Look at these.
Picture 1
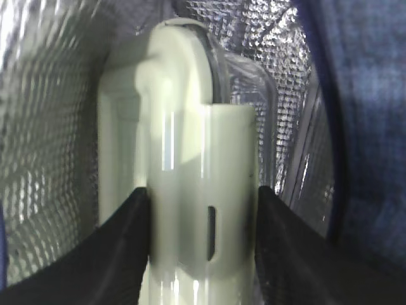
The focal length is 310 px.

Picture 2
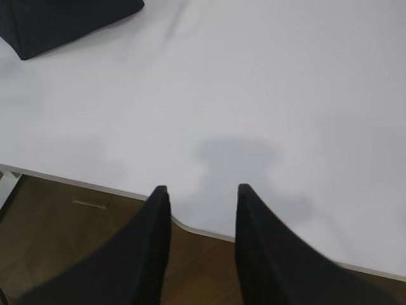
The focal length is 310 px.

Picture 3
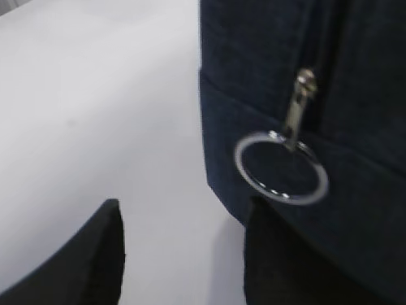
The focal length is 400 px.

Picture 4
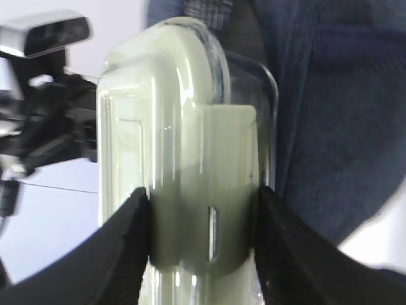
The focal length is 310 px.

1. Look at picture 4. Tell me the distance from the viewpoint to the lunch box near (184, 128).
0.095 m
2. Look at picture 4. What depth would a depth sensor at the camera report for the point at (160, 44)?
0.109 m
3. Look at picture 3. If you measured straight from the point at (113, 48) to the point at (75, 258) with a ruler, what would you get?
0.355 m
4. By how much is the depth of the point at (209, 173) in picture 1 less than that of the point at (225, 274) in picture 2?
1.010 m
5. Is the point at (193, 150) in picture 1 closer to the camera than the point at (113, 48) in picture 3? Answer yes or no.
Yes
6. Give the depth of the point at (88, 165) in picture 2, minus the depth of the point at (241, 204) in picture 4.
0.285 m
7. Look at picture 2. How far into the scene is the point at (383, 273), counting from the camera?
0.334 m
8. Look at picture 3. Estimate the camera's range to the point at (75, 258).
0.086 m
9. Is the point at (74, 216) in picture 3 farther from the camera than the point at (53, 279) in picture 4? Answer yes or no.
Yes
